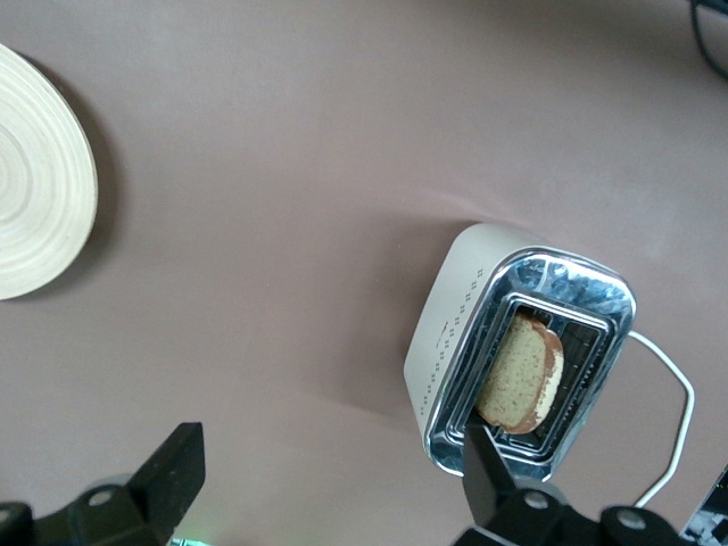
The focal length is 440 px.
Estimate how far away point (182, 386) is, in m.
0.593
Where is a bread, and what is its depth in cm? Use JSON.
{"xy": [516, 395], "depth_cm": 39.9}
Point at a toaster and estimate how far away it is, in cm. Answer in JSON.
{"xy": [496, 275], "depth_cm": 39.6}
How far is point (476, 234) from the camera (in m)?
0.503
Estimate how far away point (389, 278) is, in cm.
57.2
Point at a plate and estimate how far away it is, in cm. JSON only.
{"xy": [49, 188], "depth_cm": 48.0}
